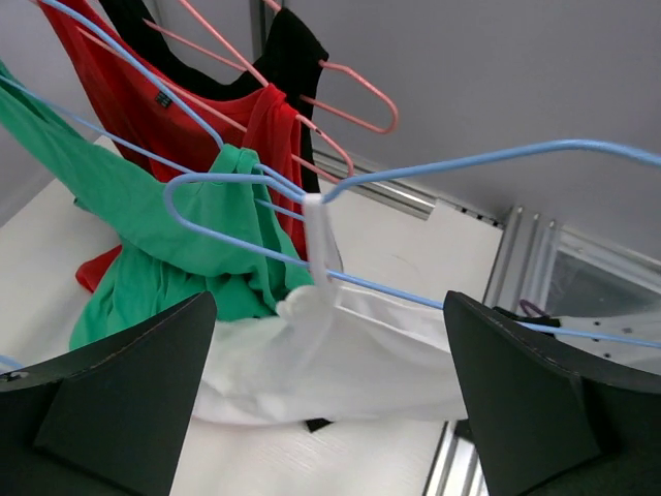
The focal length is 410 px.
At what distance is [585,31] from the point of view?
1.509 ft

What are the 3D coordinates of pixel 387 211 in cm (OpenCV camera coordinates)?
(9.3, -7.3, 68.8)

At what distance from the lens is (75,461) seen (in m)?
0.070

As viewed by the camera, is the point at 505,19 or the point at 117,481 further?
the point at 505,19

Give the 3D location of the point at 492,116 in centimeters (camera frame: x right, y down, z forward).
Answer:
(23.5, -20.4, 59.4)

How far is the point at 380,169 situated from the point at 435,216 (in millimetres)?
125

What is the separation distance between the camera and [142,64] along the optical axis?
0.385 meters

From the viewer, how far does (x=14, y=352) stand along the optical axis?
1.717 feet

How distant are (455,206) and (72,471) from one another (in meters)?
0.710

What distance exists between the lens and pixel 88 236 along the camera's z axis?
613mm

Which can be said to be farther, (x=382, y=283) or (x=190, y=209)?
(x=382, y=283)

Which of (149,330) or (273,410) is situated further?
(273,410)

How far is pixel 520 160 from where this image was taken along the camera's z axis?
0.638 m

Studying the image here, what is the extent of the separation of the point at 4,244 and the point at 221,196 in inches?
19.86

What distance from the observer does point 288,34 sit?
299 mm

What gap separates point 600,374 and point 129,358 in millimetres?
95

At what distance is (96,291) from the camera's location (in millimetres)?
518
